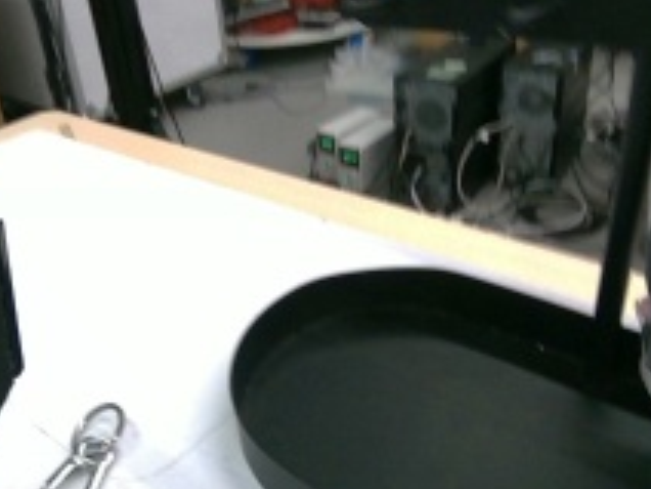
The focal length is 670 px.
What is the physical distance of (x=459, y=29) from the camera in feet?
0.878

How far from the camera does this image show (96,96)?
6.955 ft

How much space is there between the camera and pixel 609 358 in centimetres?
33.0

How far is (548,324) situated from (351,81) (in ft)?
7.840

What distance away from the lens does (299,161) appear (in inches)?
82.40

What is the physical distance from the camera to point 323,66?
2.872 metres

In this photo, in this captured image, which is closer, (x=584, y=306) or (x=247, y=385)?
(x=247, y=385)

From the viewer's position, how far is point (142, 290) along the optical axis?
0.426 metres

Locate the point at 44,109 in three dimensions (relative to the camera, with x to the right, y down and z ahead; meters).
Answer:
(-1.009, -0.484, 2.288)

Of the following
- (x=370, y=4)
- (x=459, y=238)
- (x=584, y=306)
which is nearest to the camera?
(x=370, y=4)

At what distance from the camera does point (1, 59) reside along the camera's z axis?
2.268m

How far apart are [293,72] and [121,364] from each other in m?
2.591

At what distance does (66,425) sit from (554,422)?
235 millimetres

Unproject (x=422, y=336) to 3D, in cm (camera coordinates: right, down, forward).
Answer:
(5.1, 4.9, 37.0)

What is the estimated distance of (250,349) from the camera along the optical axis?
344 millimetres

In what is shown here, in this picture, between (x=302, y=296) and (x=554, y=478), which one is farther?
(x=302, y=296)

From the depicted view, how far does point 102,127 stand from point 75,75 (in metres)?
1.468

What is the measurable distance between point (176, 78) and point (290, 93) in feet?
1.471

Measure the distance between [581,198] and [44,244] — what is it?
153.7 centimetres

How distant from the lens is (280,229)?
0.480 metres

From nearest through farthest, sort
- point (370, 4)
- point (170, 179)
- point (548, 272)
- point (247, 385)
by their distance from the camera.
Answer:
point (370, 4)
point (247, 385)
point (548, 272)
point (170, 179)

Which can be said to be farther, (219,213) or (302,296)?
(219,213)

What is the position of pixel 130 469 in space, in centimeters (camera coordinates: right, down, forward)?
(-9.1, 10.4, 30.7)
